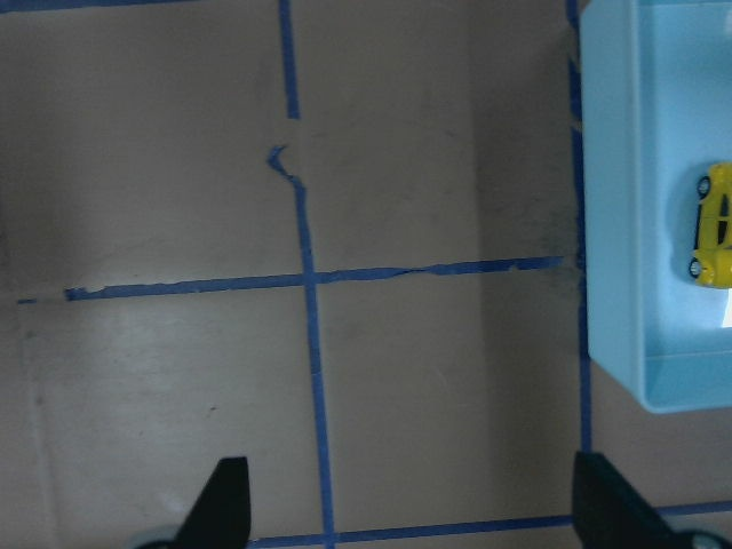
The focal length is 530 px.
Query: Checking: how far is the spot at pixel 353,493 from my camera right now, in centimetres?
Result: Somewhere near 48.0 centimetres.
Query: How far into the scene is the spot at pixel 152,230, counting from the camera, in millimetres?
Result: The spot at pixel 152,230 sits about 448 millimetres away.
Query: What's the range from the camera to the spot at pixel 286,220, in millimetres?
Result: 451 millimetres, roughly.
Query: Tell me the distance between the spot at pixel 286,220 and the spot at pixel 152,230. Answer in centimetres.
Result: Roughly 11.3 centimetres in a straight line.
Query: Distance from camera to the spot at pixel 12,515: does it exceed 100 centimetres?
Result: No
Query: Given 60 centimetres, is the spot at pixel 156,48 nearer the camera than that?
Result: Yes
